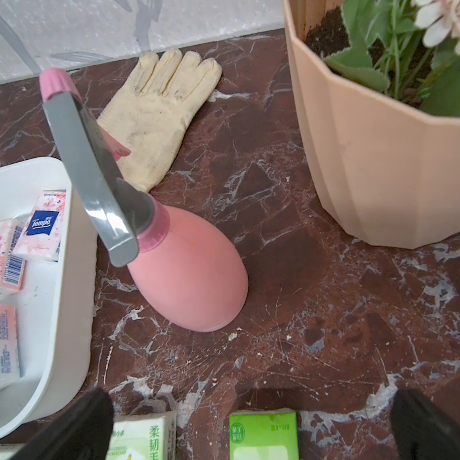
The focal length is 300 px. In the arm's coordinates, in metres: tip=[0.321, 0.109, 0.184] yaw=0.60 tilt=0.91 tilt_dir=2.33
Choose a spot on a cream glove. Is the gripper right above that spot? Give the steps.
Cream glove: at (148, 113)
Spot straight below the gripper: (293, 386)
Gap right in the image ≈ -0.180 m
Gap up in the image ≈ 0.311 m
Image right, in the arm's axes = (cos(yaw), sin(yaw)) = (cos(0.60), sin(0.60)) = (0.825, 0.565)
Image up, in the arm's axes = (-sin(yaw), cos(yaw)) = (-0.565, 0.825)
Move = gap right × image right + gap up × image up = -0.180 × (0.825, 0.565) + 0.311 × (-0.565, 0.825) = (-0.324, 0.155) m
Target = tip + move = (0.321, 0.109) + (-0.324, 0.155) = (-0.003, 0.264) m
Distance to move = √((-0.324)² + 0.155²) = 0.359 m
Lined up (within 0.02 m)? 0.359 ≥ 0.02, so no
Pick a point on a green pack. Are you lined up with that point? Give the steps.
Green pack: at (262, 433)
Spot straight below the gripper: (293, 386)
Gap right in the image ≈ -0.023 m
Gap up in the image ≈ -0.028 m
Image right, in the arm's axes = (cos(yaw), sin(yaw)) = (cos(0.60), sin(0.60)) = (0.825, 0.565)
Image up, in the arm's axes = (-sin(yaw), cos(yaw)) = (-0.565, 0.825)
Move = gap right × image right + gap up × image up = -0.023 × (0.825, 0.565) + (-0.028) × (-0.565, 0.825) = (-0.003, -0.036) m
Target = tip + move = (0.321, 0.109) + (-0.003, -0.036) = (0.318, 0.073) m
Distance to move = √((-0.003)² + (-0.036)²) = 0.036 m
Lined up (within 0.02 m)? 0.036 ≥ 0.02, so no
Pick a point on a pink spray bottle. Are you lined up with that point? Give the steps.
Pink spray bottle: at (183, 263)
Spot straight below the gripper: (293, 386)
Gap right in the image ≈ -0.059 m
Gap up in the image ≈ 0.068 m
Image right, in the arm's axes = (cos(yaw), sin(yaw)) = (cos(0.60), sin(0.60)) = (0.825, 0.565)
Image up, in the arm's axes = (-sin(yaw), cos(yaw)) = (-0.565, 0.825)
Move = gap right × image right + gap up × image up = -0.059 × (0.825, 0.565) + 0.068 × (-0.565, 0.825) = (-0.087, 0.023) m
Target = tip + move = (0.321, 0.109) + (-0.087, 0.023) = (0.234, 0.132) m
Distance to move = √((-0.087)² + 0.023²) = 0.090 m
Lined up (within 0.02 m)? 0.090 ≥ 0.02, so no
